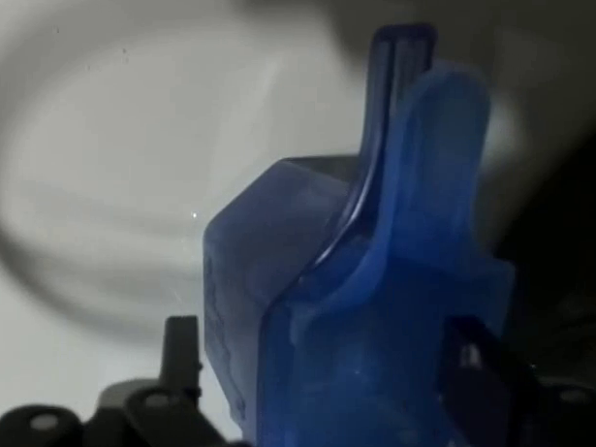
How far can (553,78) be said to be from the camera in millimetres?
275

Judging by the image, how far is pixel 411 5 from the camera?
0.238 metres

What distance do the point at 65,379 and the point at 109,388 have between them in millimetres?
19

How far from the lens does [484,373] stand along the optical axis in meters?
0.149

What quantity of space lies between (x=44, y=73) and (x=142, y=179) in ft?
0.142

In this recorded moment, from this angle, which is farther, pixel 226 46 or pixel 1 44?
pixel 226 46

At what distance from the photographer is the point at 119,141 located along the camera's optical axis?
0.687 ft

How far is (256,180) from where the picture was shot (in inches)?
9.21

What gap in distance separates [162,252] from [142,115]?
1.79 inches

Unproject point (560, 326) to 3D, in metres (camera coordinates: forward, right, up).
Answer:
(0.311, 0.107, -0.043)

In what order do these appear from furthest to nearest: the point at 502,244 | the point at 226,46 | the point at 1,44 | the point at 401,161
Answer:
the point at 502,244 → the point at 226,46 → the point at 1,44 → the point at 401,161

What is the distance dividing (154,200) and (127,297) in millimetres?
34

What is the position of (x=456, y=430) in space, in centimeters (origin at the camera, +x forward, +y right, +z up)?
(17.9, 3.9, -5.1)

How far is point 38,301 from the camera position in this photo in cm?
21.5

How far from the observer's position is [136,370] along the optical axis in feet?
0.790

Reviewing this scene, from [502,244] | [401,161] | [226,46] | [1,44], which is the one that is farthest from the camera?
[502,244]

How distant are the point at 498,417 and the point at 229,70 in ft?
0.418

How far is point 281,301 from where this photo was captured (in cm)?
15.3

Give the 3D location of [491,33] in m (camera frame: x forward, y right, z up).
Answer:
(0.256, 0.064, 0.063)

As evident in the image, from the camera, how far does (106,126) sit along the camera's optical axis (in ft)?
0.677

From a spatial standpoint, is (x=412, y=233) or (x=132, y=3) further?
(x=132, y=3)

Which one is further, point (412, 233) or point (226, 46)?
point (226, 46)
